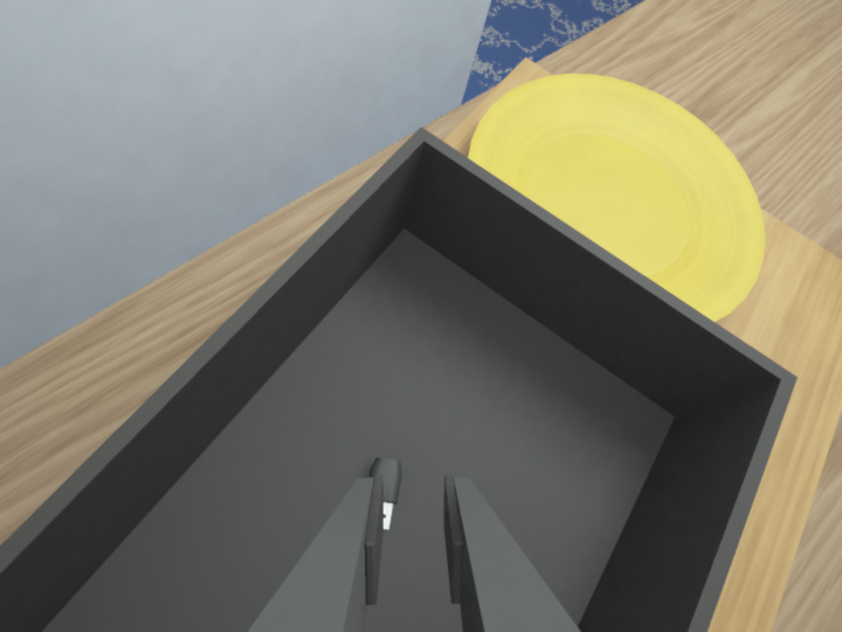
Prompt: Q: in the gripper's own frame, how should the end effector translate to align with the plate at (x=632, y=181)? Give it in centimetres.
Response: 16cm right; 9cm up

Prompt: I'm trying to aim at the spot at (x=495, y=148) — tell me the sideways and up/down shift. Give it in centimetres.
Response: 5cm right; 11cm up

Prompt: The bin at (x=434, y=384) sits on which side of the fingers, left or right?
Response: right

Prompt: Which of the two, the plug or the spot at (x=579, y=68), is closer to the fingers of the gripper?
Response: the plug

